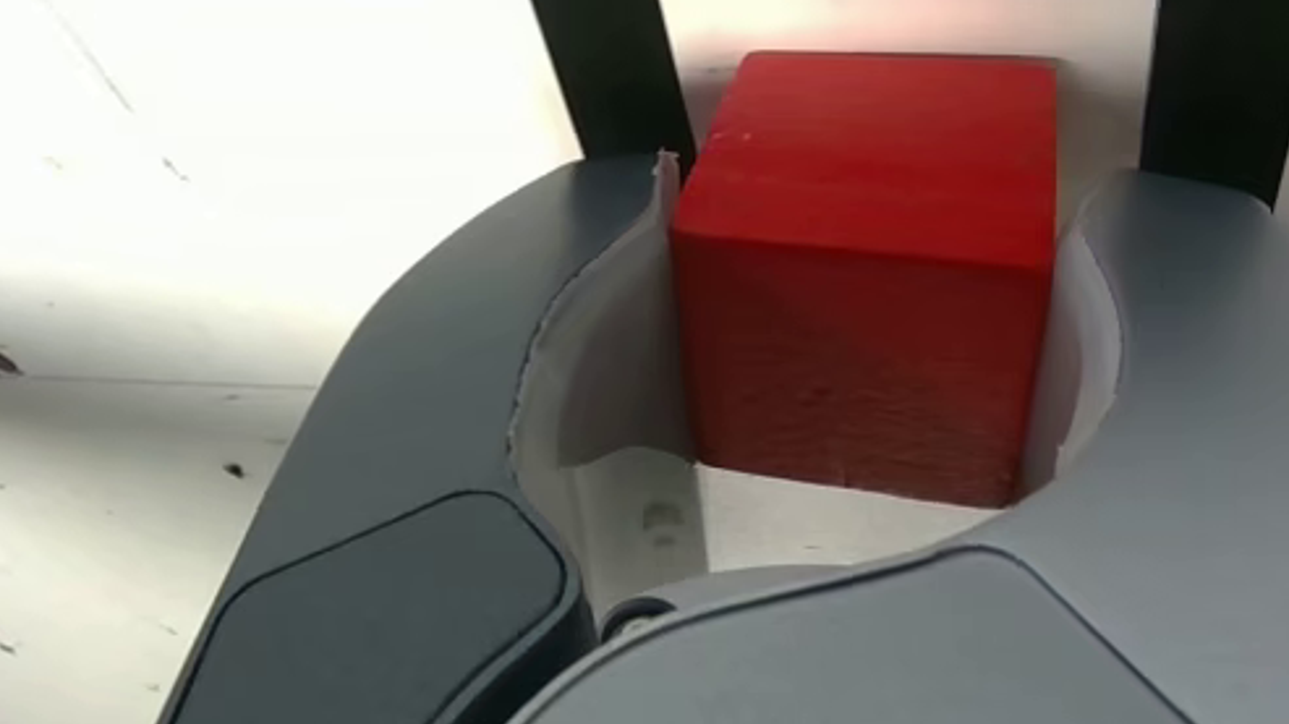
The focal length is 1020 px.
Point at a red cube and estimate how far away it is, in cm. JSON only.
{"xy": [877, 260], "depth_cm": 10.4}
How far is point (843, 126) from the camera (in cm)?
12.0
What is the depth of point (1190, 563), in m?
0.060
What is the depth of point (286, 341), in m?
0.209
